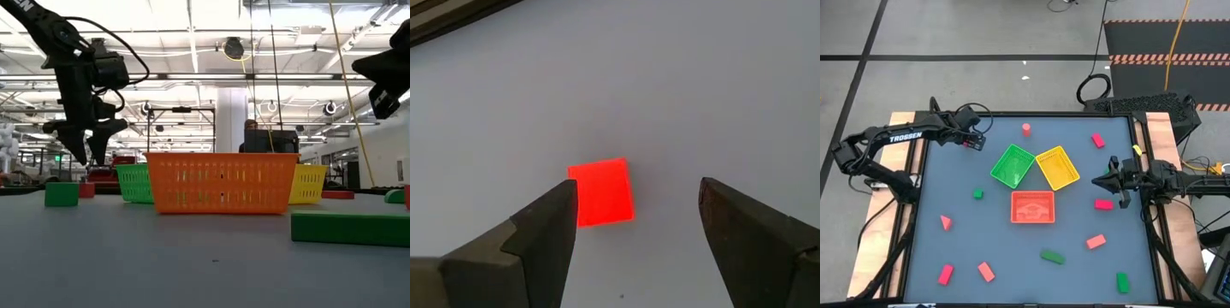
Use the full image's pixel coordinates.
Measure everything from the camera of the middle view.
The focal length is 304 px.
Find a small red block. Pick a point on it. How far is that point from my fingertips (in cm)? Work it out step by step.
Where the fingertips would meet: at (637, 195), depth ~ 11.0 cm
Small red block: at (603, 193), depth ~ 14.9 cm
Ahead = object depth - fingertip depth = 14.9 - 11.0 = 3.9 cm
Right of the fingertips ~ -1.3 cm
Down from the fingertips ~ 0.6 cm
Distance = sqrt(ahead**2 + right**2 + down**2) = sqrt(3.9**2 + (-1.3)**2 + 0.6**2) = 4.2 cm
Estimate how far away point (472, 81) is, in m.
0.19
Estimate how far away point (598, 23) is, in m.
0.18
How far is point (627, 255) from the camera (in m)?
0.17
